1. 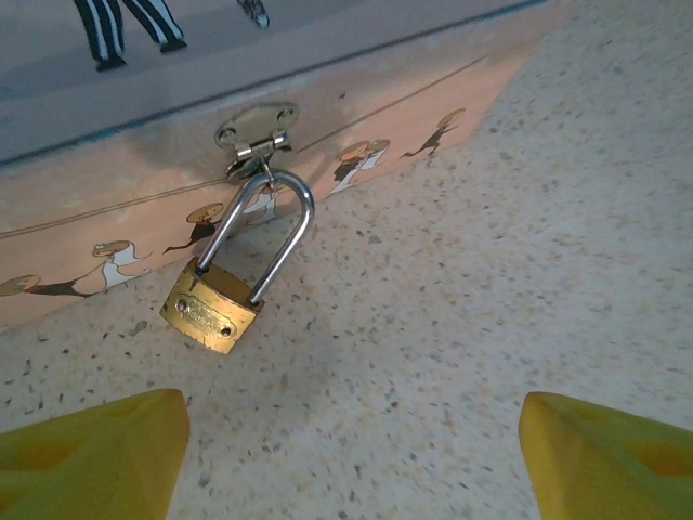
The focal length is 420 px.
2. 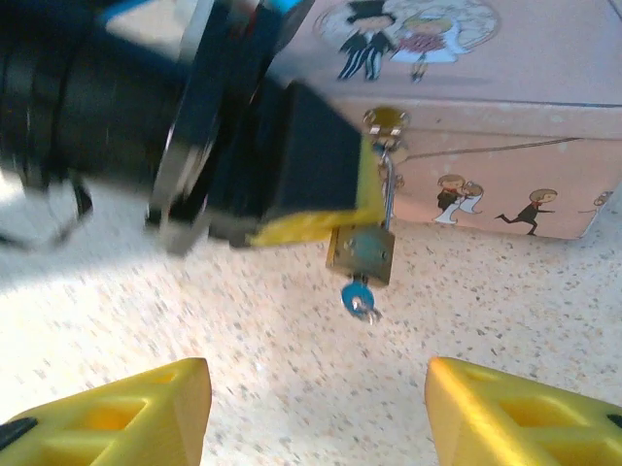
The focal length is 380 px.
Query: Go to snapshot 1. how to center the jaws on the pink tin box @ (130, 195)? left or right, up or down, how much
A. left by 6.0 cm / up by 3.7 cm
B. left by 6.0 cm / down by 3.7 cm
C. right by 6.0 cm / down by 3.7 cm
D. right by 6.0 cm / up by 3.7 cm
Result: A
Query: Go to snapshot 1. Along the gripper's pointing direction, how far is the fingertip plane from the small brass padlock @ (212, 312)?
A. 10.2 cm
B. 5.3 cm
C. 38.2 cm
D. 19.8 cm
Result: B
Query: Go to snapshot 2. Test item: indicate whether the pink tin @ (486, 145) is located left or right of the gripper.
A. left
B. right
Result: B
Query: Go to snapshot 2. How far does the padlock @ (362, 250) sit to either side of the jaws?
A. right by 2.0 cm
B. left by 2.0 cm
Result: A
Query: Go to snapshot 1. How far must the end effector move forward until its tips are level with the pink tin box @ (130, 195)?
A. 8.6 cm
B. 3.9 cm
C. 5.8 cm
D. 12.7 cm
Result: B
